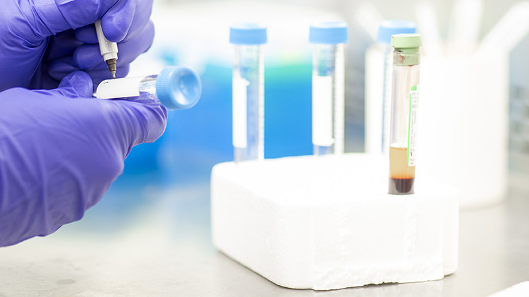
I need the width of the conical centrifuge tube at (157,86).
About 0.017 metres

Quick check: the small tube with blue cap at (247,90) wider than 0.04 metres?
No

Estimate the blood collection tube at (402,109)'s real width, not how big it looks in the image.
About 0.017 metres

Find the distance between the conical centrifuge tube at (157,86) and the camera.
About 0.629 metres

